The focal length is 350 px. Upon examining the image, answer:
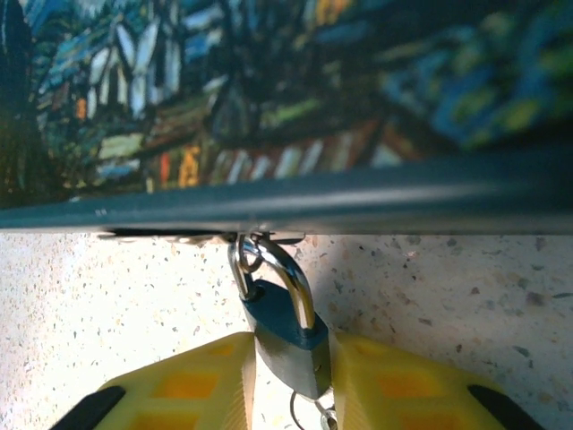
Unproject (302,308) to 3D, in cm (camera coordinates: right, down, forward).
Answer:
(0.3, 2.0, 7.7)

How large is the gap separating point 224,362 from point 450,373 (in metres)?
0.045

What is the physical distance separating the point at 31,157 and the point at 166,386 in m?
0.050

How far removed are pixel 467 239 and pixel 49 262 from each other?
0.243 meters

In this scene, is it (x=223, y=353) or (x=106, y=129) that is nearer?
(x=106, y=129)

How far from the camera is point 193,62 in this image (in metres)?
0.030

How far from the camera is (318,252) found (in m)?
0.108

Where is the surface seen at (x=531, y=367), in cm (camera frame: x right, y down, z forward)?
(5.2, 3.2, 7.4)

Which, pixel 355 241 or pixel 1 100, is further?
pixel 355 241

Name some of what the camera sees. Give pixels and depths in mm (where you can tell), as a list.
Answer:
- small metal ring (304, 411)
- padlock (291, 344): 80 mm

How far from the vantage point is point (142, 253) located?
0.536 feet

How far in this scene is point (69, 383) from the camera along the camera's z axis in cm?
19.3

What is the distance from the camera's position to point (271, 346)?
90 millimetres

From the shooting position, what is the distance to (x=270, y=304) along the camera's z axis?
0.089 metres

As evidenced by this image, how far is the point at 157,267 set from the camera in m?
0.156

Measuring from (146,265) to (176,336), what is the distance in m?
0.037

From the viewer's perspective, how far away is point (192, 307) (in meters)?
0.139
